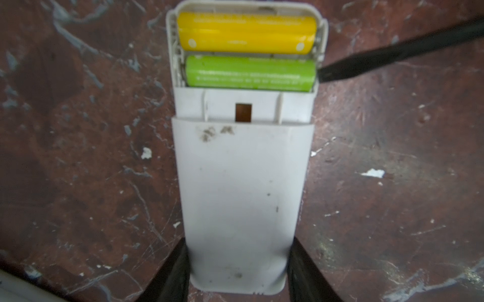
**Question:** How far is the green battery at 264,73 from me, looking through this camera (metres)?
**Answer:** ~0.057 m

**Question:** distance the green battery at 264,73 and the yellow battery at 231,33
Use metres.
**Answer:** ~0.016 m

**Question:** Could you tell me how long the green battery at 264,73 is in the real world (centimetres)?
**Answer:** ~4.4 cm

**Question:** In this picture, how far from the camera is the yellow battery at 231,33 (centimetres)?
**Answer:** ~5.4 cm

